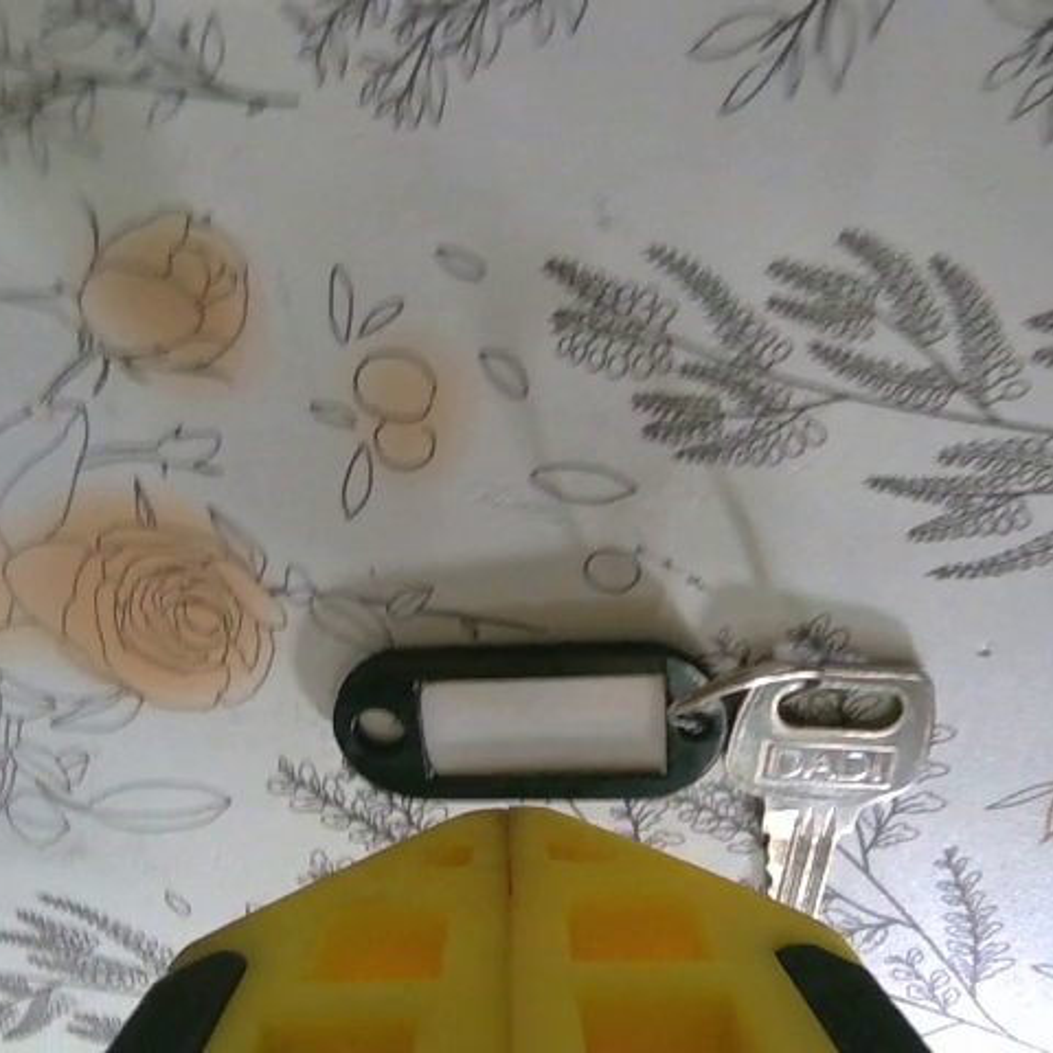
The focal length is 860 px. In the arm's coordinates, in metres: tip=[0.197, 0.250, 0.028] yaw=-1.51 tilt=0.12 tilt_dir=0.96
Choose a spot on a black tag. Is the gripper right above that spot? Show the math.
Black tag: at (525, 720)
Spot straight below the gripper: (519, 756)
Error right in the image ~ 0.000 m
Error up in the image ~ 0.006 m
Image right, in the arm's axes = (cos(yaw), sin(yaw)) = (cos(-1.51), sin(-1.51)) = (0.061, -0.998)
Image up, in the arm's axes = (-sin(yaw), cos(yaw)) = (0.998, 0.061)
Move = error right * image right + error up * image up = 0.000 * (0.061, -0.998) + 0.006 * (0.998, 0.061) = (0.006, 0.000) m
New position = tip + move = (0.197, 0.250) + (0.006, 0.000) = (0.203, 0.250) m
Length of the move = sqrt(0.006**2 + 0.000**2) = 0.006 m
Lined up (within 0.02 m)? 0.006 < 0.02, so yes
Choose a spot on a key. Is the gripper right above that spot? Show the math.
Key: at (825, 736)
Spot straight below the gripper: (519, 756)
Error right in the image ~ 0.037 m
Error up in the image ~ 0.006 m
Image right, in the arm's axes = (cos(yaw), sin(yaw)) = (cos(-1.51), sin(-1.51)) = (0.061, -0.998)
Image up, in the arm's axes = (-sin(yaw), cos(yaw)) = (0.998, 0.061)
Move = error right * image right + error up * image up = 0.037 * (0.061, -0.998) + 0.006 * (0.998, 0.061) = (0.008, -0.037) m
New position = tip + move = (0.197, 0.250) + (0.008, -0.037) = (0.205, 0.213) m
Length of the move = sqrt(0.008**2 + (-0.037)**2) = 0.038 m
Lined up (within 0.02 m)? 0.038 >= 0.02, so no
